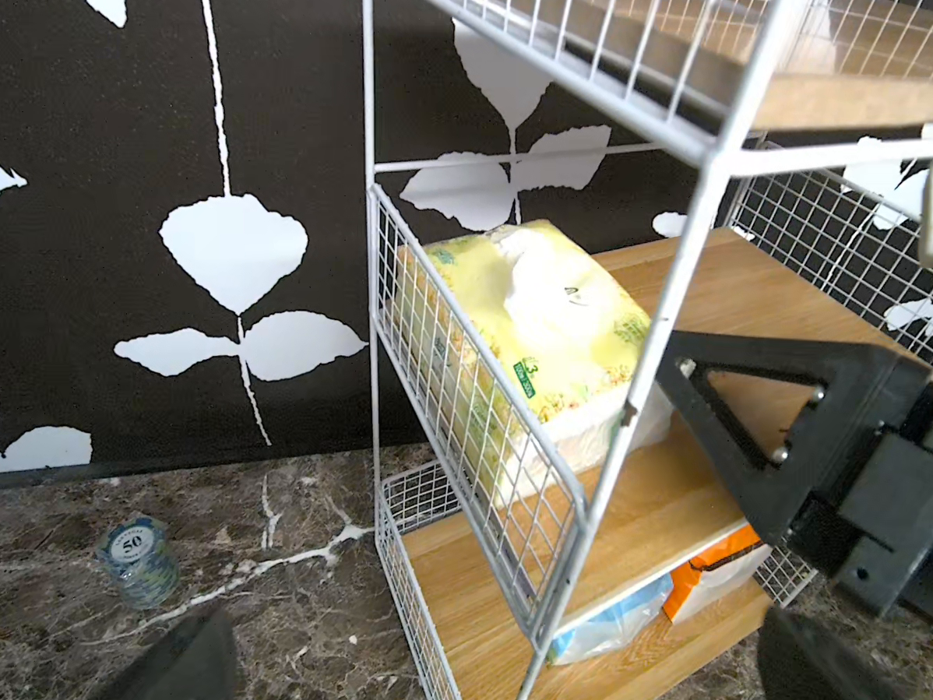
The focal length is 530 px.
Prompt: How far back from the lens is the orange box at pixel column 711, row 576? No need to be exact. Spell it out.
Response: thirty-nine centimetres

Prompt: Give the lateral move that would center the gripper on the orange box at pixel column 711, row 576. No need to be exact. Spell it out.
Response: fifteen centimetres to the right

